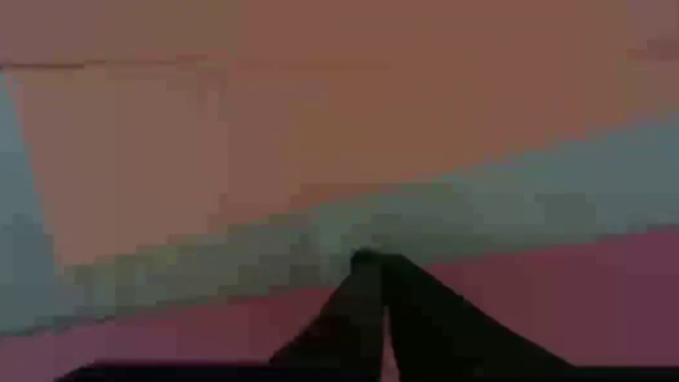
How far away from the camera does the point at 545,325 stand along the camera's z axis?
0.118 metres

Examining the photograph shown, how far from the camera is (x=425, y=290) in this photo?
0.266ft

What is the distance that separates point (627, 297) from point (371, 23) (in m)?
0.109

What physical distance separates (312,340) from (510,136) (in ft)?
0.285

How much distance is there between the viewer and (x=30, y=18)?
11.2 centimetres

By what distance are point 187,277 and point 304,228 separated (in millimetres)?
35

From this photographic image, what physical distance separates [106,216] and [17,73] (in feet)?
0.147

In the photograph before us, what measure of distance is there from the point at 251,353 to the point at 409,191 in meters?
0.063

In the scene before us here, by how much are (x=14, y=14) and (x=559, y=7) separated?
0.497ft

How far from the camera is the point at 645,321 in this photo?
12.0 cm

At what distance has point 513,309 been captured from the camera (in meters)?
0.118

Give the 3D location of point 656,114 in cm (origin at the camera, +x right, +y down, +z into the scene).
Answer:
(9.4, -2.3, 12.1)

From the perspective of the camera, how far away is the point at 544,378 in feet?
0.123

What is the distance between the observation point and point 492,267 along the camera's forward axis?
118 millimetres

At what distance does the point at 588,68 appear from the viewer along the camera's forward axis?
0.121 m

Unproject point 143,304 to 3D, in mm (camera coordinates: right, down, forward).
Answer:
(-53, 31, 112)

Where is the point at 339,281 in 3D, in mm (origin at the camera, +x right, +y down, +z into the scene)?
(0, 25, 114)

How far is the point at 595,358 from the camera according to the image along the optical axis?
11.9cm
